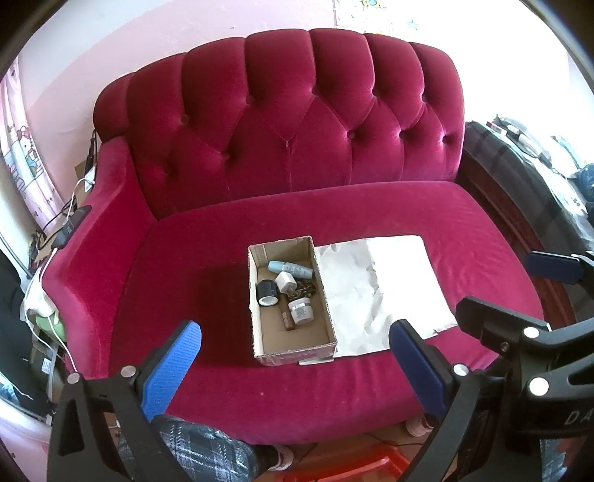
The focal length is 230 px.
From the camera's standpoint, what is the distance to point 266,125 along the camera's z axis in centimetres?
53.1

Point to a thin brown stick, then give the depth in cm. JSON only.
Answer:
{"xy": [288, 320], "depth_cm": 37.7}

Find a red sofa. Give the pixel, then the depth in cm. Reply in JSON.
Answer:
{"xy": [297, 111], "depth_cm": 52.0}

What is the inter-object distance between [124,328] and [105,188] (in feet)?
1.19

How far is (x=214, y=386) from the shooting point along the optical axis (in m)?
0.32

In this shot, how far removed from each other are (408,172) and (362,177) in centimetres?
17.0

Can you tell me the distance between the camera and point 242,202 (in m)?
0.63

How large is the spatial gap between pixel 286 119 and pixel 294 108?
0.04 meters

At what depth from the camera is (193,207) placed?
2.121 feet

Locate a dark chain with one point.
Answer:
[303, 292]

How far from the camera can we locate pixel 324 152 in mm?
593

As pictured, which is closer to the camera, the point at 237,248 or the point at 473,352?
the point at 473,352

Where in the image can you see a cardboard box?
[260, 326]

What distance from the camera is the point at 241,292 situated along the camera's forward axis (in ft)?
1.42

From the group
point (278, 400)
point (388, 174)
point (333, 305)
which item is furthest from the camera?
point (388, 174)

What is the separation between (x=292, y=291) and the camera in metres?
0.41

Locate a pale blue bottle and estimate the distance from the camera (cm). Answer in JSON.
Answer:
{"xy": [290, 269], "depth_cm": 43.0}

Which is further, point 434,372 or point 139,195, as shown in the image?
point 139,195

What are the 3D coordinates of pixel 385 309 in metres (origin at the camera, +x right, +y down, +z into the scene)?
(0.166, 0.100, 0.391)

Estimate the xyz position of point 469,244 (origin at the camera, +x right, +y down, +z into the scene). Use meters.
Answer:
(0.456, -0.028, 0.473)

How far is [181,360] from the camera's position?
0.09 meters

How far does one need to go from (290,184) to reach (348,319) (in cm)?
42.8
